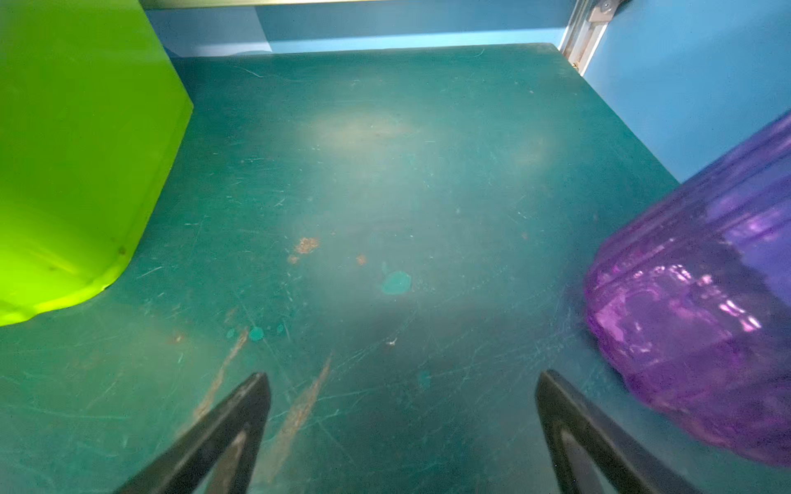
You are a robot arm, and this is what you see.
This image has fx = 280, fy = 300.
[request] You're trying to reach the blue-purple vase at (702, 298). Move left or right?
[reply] My answer: right.
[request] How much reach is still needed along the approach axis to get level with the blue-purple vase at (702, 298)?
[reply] About 13mm.
